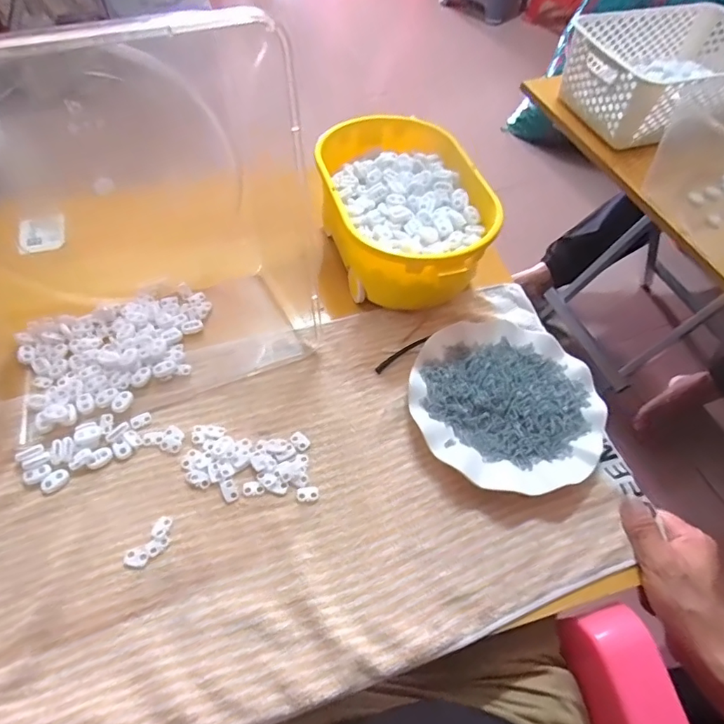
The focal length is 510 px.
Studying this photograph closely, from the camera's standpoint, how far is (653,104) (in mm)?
715

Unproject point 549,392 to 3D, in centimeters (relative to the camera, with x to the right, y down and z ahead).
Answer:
(18.8, 3.1, 50.8)

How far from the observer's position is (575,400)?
0.50 metres

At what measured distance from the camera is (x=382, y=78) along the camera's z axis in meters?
2.16

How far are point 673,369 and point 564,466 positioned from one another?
0.93m

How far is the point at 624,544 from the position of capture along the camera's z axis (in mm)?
442

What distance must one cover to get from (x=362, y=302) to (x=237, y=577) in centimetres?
30.2

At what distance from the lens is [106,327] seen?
1.723ft

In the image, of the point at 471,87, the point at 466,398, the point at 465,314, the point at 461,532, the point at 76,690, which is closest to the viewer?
the point at 76,690

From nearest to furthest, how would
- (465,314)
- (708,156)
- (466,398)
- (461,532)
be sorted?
1. (461,532)
2. (466,398)
3. (465,314)
4. (708,156)

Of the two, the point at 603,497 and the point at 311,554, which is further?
the point at 603,497

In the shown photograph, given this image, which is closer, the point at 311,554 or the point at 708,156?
the point at 311,554

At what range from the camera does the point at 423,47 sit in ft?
7.01

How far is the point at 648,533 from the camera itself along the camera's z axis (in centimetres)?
43.4

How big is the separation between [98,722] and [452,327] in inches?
17.06

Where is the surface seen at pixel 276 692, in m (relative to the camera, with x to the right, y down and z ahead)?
(-0.061, 0.236, 0.362)

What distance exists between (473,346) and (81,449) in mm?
386

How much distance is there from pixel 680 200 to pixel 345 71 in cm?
192.9

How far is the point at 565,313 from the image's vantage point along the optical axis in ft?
3.94

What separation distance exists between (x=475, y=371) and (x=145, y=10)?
2.10 meters

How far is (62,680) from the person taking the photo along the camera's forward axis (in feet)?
1.17

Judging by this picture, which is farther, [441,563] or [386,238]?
[386,238]

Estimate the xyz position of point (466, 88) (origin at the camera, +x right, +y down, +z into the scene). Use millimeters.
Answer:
(406, -1065, 1973)
